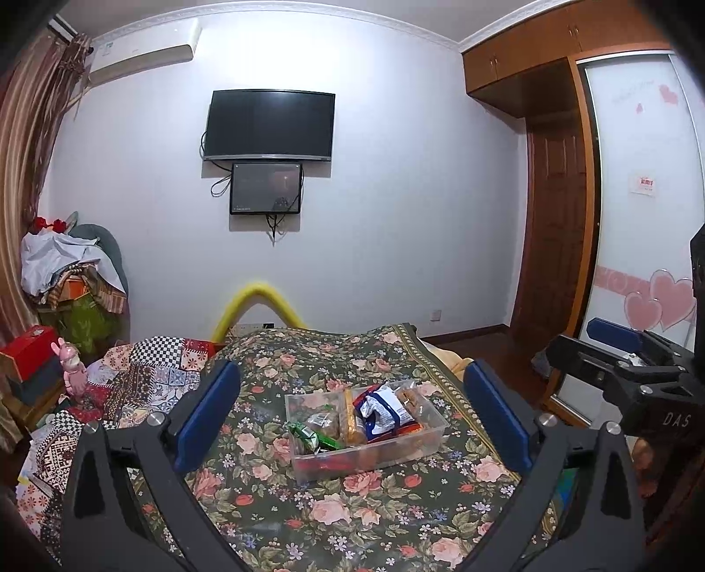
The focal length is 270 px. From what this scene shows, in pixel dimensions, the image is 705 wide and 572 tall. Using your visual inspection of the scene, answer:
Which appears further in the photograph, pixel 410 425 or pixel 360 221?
pixel 360 221

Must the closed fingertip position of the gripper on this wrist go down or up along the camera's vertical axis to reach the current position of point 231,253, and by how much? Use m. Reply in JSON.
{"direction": "up", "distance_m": 0.211}

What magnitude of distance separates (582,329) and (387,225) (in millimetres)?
1298

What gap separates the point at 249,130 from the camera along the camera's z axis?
1.211 metres

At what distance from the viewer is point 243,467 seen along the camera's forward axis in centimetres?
34.7

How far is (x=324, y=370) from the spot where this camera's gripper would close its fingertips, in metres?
0.527

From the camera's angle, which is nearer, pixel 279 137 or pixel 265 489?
pixel 265 489

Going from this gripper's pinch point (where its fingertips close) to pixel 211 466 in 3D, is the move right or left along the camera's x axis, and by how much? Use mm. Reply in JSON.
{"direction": "left", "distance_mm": 229}

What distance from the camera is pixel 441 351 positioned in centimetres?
74.6

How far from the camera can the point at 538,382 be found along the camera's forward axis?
143.0cm

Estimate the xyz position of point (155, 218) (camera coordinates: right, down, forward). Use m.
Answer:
(-1.126, -0.376, 1.212)

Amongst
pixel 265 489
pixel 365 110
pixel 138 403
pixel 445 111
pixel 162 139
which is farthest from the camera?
pixel 445 111

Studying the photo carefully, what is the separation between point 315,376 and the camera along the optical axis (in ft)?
1.965

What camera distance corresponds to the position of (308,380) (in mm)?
583

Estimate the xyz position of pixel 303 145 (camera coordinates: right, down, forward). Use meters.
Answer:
(-0.273, -0.756, 1.326)

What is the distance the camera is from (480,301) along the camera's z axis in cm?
209.3

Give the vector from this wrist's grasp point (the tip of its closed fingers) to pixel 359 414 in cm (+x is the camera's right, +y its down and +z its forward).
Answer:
(1.0, 17.0, 26.3)

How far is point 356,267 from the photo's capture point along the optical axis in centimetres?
166.7

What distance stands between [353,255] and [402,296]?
464 millimetres

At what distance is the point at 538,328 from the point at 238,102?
2633 mm

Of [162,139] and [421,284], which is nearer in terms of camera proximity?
[162,139]

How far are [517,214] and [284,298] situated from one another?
1998 millimetres

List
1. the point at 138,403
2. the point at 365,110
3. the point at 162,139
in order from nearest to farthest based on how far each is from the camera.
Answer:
the point at 138,403, the point at 162,139, the point at 365,110

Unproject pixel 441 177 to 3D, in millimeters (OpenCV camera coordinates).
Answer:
(605, -737, 1691)

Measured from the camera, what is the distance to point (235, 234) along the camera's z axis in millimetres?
1395

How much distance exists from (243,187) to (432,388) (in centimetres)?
127.7

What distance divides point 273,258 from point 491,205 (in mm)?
1663
